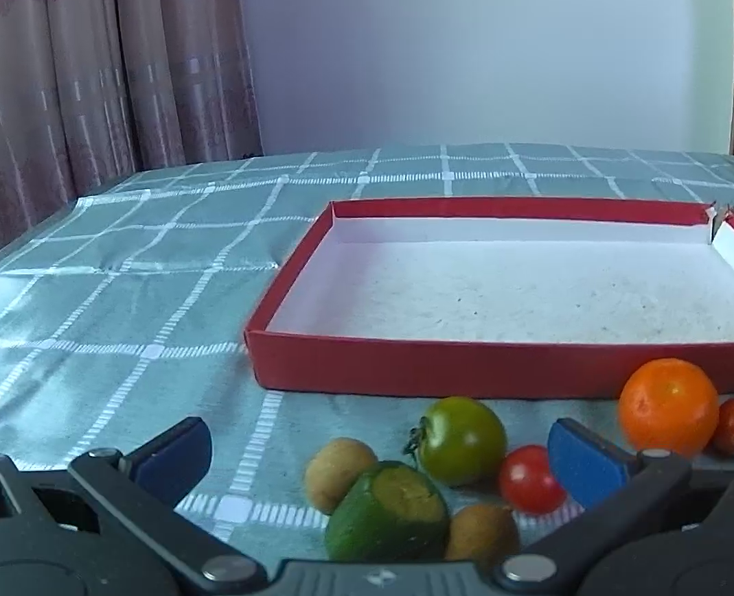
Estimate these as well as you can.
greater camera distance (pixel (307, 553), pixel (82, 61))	Pixel (82, 61).
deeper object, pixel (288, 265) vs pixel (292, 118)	Pixel (292, 118).
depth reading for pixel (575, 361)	20.6 cm.
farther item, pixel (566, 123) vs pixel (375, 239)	Pixel (566, 123).
